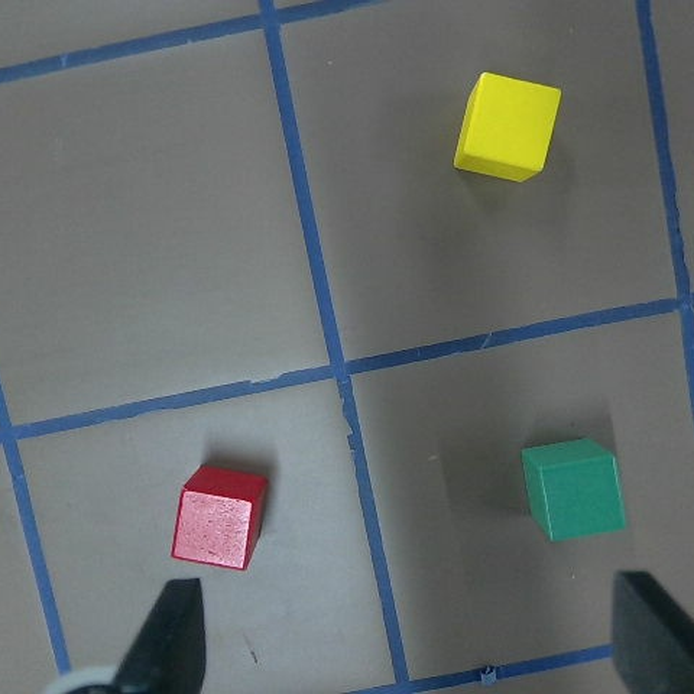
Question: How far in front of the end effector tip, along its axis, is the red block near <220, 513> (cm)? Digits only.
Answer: 25.3

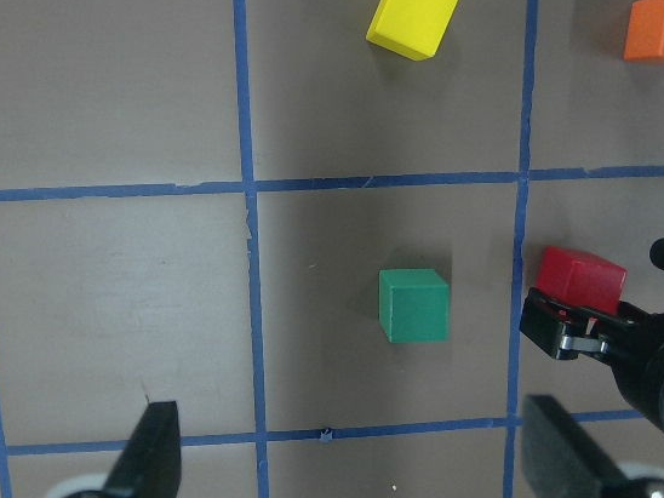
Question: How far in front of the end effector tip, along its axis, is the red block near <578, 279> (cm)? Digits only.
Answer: 30.2

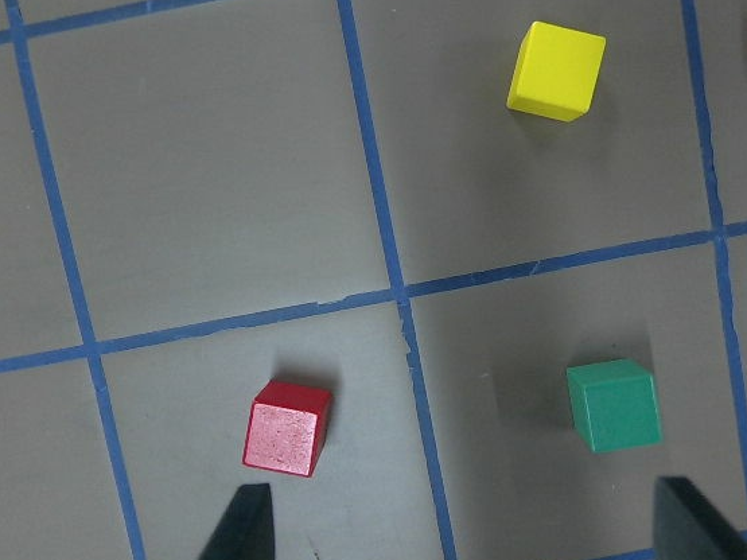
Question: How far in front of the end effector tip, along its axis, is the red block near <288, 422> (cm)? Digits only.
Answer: 25.6

